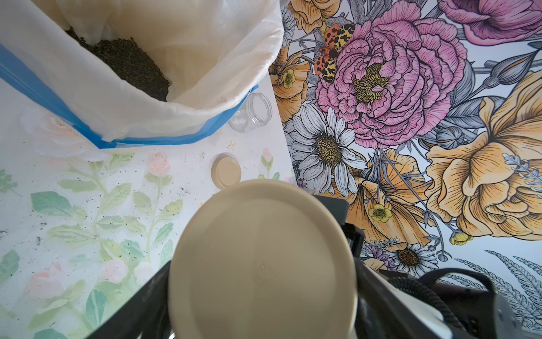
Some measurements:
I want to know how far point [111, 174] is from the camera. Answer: about 34.2 cm
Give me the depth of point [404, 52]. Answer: about 49.1 cm
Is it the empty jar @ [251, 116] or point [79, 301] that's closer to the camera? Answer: point [79, 301]
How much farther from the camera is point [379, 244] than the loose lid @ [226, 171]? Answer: about 14.6 cm
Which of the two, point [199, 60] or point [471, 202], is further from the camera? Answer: point [471, 202]
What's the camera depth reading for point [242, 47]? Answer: about 25.7 cm
